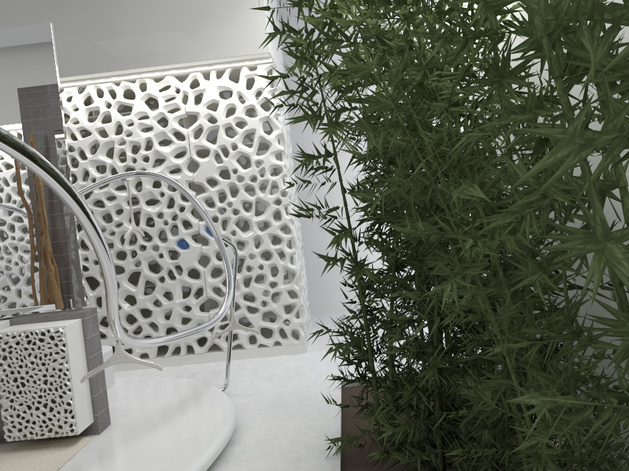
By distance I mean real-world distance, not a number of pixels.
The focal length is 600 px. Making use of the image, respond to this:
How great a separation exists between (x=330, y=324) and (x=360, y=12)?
227 inches

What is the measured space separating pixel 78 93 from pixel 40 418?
154 inches

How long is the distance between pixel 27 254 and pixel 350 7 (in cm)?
285

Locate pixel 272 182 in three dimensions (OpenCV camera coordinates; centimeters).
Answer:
(-44, -57, 636)

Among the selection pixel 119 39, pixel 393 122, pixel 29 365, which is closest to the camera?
pixel 393 122

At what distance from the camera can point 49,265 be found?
4190 millimetres

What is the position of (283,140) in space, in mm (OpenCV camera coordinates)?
(-334, -1033, 6440)

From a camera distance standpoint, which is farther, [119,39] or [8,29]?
[119,39]

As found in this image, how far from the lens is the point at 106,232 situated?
6.45 m

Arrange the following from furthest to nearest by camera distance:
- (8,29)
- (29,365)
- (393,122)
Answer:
(8,29), (29,365), (393,122)

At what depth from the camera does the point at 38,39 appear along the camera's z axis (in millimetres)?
4113

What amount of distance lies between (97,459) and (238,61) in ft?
13.6

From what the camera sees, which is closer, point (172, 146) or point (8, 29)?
point (8, 29)

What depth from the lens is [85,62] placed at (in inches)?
235

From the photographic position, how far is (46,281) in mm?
4196

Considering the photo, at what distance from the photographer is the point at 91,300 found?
6.49 meters

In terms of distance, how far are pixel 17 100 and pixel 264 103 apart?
3.14m

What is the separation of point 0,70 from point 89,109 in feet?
7.58

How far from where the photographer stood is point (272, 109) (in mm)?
6312

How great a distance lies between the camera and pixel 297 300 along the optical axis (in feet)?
21.0

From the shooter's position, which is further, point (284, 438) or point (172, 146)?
point (172, 146)

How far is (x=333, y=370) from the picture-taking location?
5.61 m

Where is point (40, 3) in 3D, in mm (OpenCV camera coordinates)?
(-2745, -2328, 5958)
